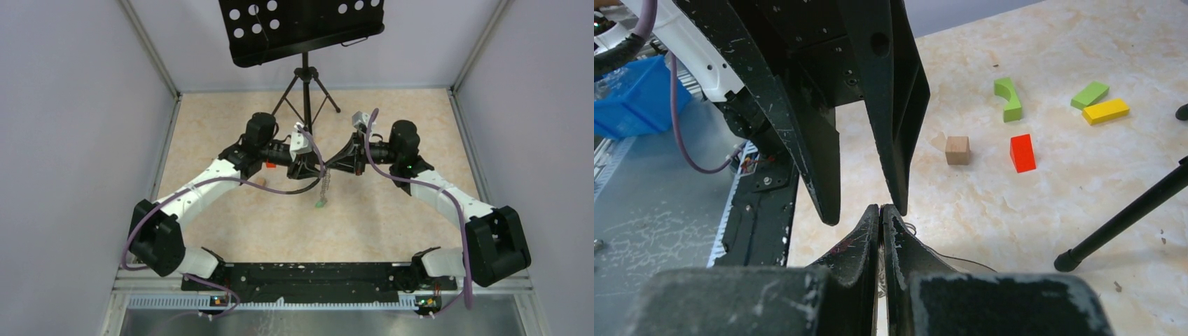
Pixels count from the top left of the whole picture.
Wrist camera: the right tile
The estimate for the length of the red block near (1022,153) is 4.9 cm.
A string stretched from the red block near (1022,153) to the wooden cube near (957,150) would measure 8.6 cm.
Width-wise, the red block near (1022,153) comes in at 3.0 cm.
From the viewpoint of this photo, the wooden cube near (957,150) is 42.2 cm away.
